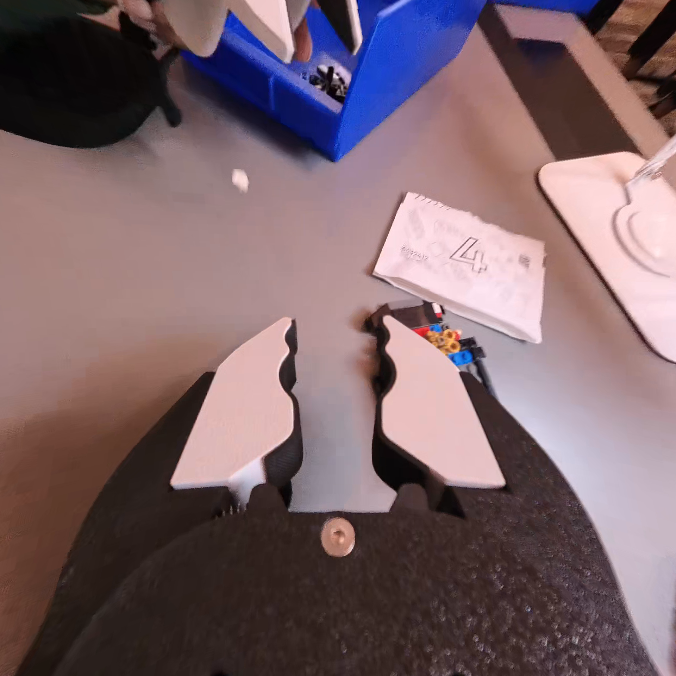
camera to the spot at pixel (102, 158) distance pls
Roughly 0.219 metres from the viewpoint.
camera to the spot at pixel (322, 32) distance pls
Roughly 0.316 metres from the viewpoint.
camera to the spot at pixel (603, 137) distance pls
Roughly 0.340 metres from the viewpoint.
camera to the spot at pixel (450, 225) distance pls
Roughly 0.248 metres from the viewpoint.
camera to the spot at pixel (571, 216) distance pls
Roughly 0.277 metres from the viewpoint.
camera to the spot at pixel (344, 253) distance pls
Roughly 0.226 metres from the viewpoint.
